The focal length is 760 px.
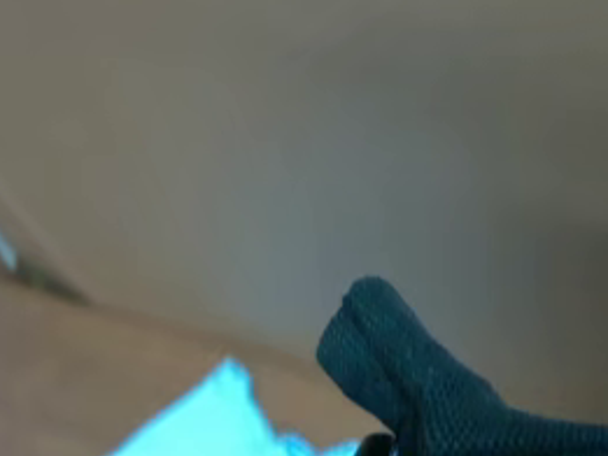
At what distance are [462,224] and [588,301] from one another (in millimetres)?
83

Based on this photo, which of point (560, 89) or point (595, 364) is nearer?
point (560, 89)

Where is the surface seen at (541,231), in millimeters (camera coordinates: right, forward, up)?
(115, 353, -2)

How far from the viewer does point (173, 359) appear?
64.1 cm

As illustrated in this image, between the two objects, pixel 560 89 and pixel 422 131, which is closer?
pixel 560 89

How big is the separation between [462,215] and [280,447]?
27.7 cm

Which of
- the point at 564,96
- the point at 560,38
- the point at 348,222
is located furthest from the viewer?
the point at 348,222

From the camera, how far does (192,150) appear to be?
0.417m

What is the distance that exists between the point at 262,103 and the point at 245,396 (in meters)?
0.305

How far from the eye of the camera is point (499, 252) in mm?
380

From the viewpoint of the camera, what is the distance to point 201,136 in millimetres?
401

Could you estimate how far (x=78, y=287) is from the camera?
668mm

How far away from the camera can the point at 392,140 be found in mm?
343

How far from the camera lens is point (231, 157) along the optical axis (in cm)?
40.6

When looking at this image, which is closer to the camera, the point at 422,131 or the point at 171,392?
the point at 422,131

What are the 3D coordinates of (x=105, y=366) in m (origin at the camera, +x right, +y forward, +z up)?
(-0.156, 0.645, -0.112)

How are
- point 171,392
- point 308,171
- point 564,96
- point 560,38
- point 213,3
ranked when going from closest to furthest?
point 560,38, point 564,96, point 213,3, point 308,171, point 171,392

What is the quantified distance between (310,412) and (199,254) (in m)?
0.164

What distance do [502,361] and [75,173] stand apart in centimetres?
29.3

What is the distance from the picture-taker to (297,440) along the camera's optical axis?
0.578 metres

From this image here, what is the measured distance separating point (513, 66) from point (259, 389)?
0.400 meters

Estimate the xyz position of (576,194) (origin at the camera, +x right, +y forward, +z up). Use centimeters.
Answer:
(12.1, 32.2, 1.5)

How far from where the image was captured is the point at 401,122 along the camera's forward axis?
0.329 m
